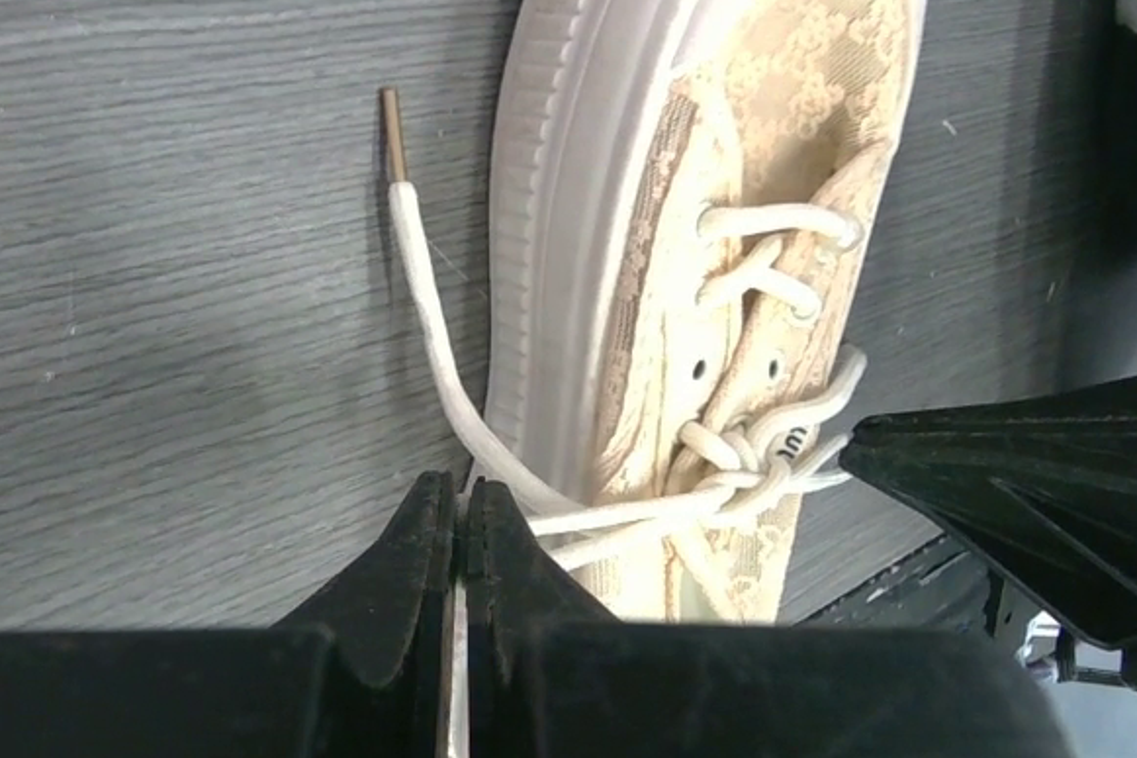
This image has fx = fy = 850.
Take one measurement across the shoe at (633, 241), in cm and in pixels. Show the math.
Actual span ≈ 11.0 cm
Edge pixels: (390, 200), (856, 280)
Span in pixels = √((856 - 390)² + (280 - 200)²) = 473 px
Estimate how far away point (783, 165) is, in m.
0.197
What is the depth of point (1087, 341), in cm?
39.5
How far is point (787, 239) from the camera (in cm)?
18.0
